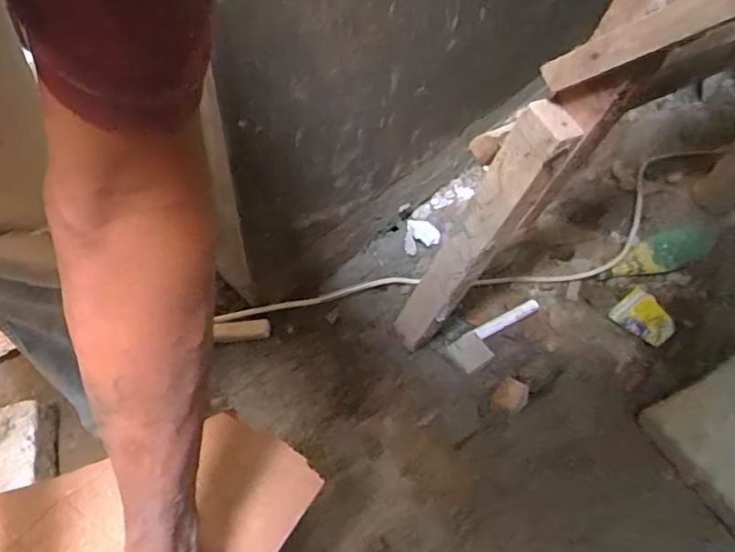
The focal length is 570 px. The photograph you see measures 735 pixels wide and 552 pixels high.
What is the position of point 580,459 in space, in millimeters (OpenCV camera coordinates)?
(325, 283, 916)

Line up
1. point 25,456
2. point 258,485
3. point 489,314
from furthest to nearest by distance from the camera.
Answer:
1. point 489,314
2. point 25,456
3. point 258,485

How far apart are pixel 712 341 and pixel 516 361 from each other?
1.447ft

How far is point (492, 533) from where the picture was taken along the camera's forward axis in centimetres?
84.0

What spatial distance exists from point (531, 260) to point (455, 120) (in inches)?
13.55

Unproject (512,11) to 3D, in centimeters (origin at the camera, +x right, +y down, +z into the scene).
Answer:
(22.0, -40.5, 89.6)

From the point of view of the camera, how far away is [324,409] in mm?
892

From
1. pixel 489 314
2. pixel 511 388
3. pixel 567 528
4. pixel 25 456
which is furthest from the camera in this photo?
pixel 489 314

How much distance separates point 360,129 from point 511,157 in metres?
0.28

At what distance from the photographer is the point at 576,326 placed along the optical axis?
1063 mm

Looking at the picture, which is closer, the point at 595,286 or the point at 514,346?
the point at 514,346

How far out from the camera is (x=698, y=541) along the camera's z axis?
33.87 inches

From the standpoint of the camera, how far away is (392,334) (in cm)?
101.2

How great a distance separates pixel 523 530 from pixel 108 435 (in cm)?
72.2

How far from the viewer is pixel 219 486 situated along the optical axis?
1.497ft

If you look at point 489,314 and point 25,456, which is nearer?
point 25,456

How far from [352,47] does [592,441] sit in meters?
0.69

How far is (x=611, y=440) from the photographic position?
0.93 metres

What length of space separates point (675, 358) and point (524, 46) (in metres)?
0.73

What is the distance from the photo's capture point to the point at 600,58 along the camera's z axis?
0.54 metres

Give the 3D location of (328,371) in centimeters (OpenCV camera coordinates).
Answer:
(-6.2, 15.0, 89.2)

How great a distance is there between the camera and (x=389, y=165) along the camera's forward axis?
99.7cm

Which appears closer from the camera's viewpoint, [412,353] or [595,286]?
[412,353]
